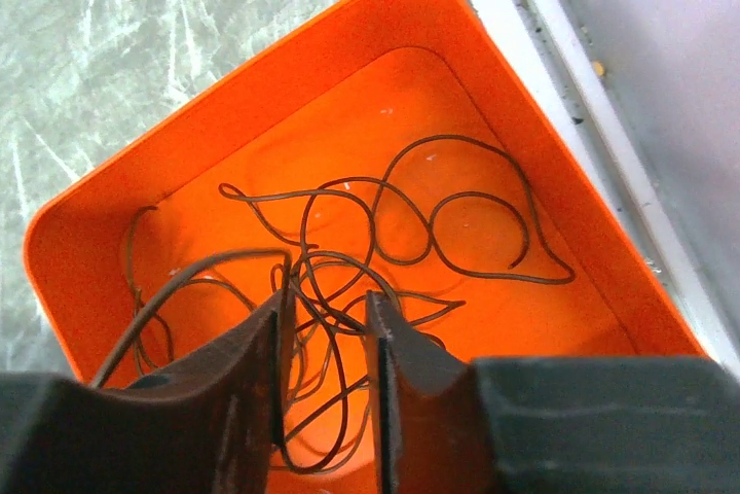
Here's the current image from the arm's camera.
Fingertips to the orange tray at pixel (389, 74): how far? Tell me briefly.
roughly 0.113 metres
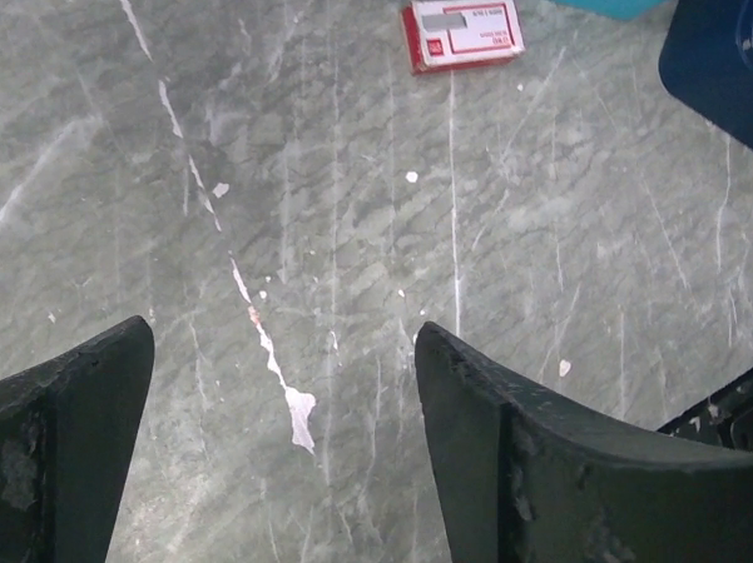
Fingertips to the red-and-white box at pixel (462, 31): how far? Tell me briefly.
roughly 0.244 metres
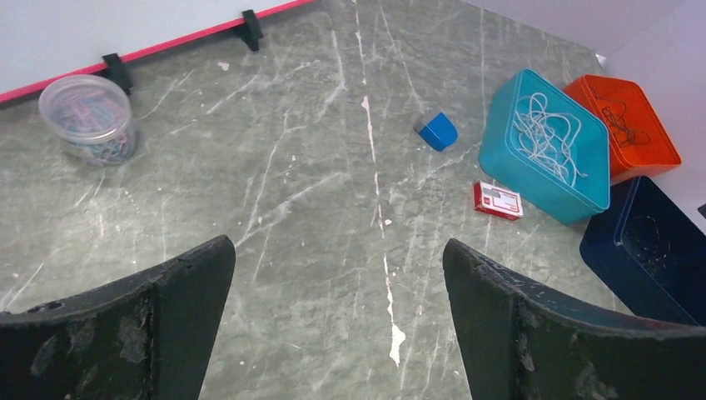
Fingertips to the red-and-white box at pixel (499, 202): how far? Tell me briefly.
roughly 0.385 metres
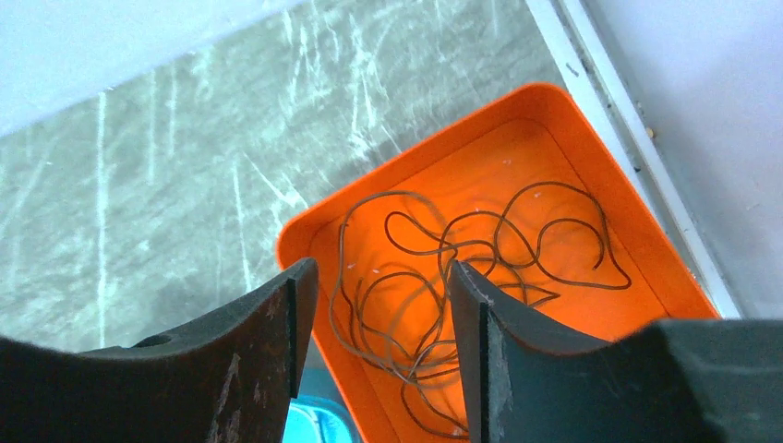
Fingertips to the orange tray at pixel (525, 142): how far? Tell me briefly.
roughly 0.163 metres
